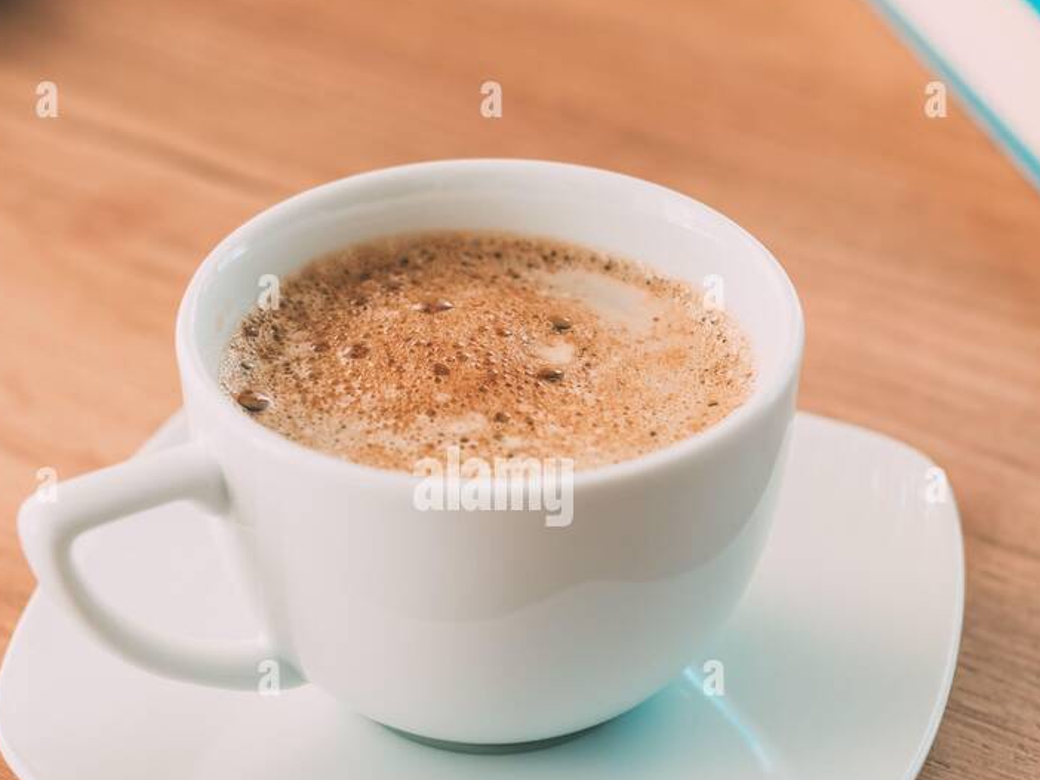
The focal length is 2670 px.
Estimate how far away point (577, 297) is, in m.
0.430
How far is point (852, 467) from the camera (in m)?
0.456
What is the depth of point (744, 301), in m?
0.413
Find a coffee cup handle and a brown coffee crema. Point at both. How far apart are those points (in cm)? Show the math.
Coffee cup handle: at (113, 506), depth ≈ 38.5 cm
Brown coffee crema: at (486, 355), depth ≈ 41.5 cm
Difference in the image plane ≈ 5.9 cm
Depth difference = 41.5 − 38.5 = 3.0 cm
Total distance = √(difference in the image plane² + depth difference²) = √(5.9² + 3.0²) = 6.6 cm
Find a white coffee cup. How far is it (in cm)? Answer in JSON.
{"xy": [430, 565], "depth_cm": 37.2}
